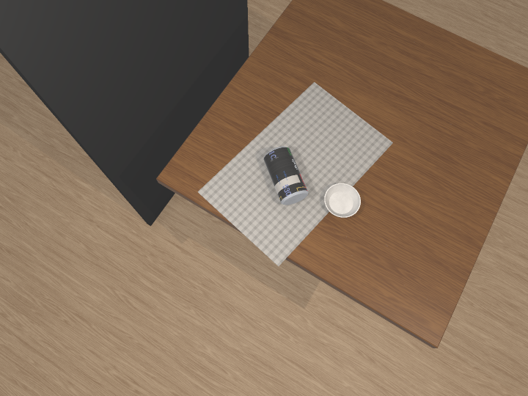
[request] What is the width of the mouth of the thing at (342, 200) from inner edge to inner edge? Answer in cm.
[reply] 7.9 centimeters
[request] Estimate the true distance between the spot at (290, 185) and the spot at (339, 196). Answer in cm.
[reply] 13.3 centimeters
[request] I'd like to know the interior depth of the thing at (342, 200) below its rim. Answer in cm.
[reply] 1.7 centimeters
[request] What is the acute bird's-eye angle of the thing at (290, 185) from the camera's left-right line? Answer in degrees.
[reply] 70°
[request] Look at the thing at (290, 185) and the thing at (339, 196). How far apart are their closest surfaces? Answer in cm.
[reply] 4.0 centimeters
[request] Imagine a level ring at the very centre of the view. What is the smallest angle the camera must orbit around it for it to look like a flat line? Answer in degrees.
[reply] 70°
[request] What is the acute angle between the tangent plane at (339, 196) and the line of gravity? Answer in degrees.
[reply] 90°
